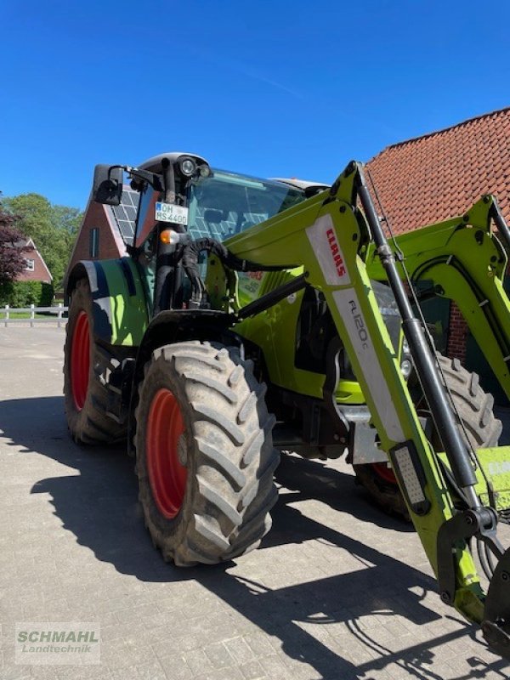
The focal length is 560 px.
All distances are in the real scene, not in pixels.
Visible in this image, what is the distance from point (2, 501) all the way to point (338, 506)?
7.98 ft

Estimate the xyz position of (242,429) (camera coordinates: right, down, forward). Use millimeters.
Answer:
(-62, 448, 2820)

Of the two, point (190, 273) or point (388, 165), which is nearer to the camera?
point (190, 273)

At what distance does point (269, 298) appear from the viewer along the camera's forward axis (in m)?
3.49

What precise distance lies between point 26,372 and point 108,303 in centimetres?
644

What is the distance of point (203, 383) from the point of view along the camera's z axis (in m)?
2.89

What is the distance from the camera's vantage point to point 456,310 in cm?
968

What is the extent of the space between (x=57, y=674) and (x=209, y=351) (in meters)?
1.63

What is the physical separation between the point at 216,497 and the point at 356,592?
0.94 metres

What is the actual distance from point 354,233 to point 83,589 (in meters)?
2.20

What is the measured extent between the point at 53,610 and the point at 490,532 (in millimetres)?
1978

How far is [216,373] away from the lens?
2988mm

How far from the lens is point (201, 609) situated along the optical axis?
8.86ft

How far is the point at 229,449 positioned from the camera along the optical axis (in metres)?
2.77

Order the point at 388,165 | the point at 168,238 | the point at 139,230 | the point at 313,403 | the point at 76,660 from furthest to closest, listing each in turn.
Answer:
the point at 388,165 > the point at 139,230 > the point at 168,238 > the point at 313,403 > the point at 76,660

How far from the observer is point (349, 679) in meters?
2.23

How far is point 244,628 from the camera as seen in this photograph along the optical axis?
256cm

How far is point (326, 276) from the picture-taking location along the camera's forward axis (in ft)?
9.10

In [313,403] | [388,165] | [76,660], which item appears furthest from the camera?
[388,165]

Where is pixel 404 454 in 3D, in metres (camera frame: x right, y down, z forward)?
(0.61, 0.47, 2.31)

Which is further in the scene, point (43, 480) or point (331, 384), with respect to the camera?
point (43, 480)

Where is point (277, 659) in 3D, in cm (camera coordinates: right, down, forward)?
(9, 133, 235)

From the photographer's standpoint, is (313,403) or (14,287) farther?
(14,287)
